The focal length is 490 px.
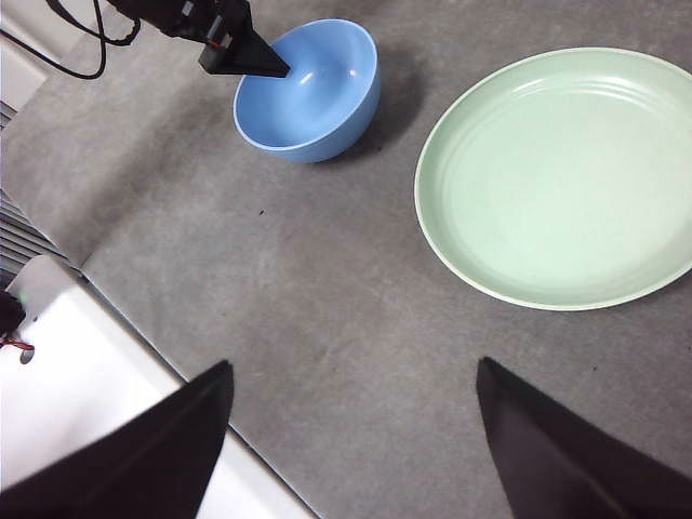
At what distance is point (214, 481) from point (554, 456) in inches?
13.23

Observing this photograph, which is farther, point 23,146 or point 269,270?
point 23,146

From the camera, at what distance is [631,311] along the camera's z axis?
0.982ft

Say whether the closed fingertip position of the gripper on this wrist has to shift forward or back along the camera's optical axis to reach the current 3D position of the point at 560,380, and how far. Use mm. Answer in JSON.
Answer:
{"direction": "forward", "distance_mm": 177}

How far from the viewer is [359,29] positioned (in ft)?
1.33

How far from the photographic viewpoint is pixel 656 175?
32.0 cm

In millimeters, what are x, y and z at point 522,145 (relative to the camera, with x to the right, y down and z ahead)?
(127, -85, 369)

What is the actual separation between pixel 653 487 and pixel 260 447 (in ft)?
1.08

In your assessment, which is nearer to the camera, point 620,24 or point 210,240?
point 620,24

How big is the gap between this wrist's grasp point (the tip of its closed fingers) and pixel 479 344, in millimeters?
222

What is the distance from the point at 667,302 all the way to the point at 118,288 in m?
0.46

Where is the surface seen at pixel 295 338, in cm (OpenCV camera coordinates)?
(-4.6, 6.4, 38.2)

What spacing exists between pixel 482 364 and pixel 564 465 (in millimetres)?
38

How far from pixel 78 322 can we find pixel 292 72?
319 mm

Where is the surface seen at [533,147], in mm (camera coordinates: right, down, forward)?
(133, -83, 365)

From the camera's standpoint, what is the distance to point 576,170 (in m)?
0.34

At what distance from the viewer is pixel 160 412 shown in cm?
9.4

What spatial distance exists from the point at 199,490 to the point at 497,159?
32.7 cm

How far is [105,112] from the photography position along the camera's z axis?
60.8 cm

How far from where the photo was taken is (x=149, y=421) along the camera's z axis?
0.297 feet

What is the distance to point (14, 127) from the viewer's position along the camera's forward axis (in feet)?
2.24

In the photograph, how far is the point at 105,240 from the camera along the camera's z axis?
0.51 m

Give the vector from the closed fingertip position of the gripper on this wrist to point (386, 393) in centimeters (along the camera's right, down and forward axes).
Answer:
(2.1, 6.4, 21.5)

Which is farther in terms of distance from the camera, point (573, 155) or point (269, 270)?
point (269, 270)

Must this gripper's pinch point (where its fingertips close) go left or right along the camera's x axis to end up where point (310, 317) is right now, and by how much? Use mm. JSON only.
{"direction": "left", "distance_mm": 36}

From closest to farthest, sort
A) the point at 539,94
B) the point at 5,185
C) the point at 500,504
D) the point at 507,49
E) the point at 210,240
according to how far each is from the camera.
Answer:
the point at 500,504, the point at 539,94, the point at 507,49, the point at 210,240, the point at 5,185

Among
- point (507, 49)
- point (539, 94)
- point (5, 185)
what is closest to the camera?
point (539, 94)
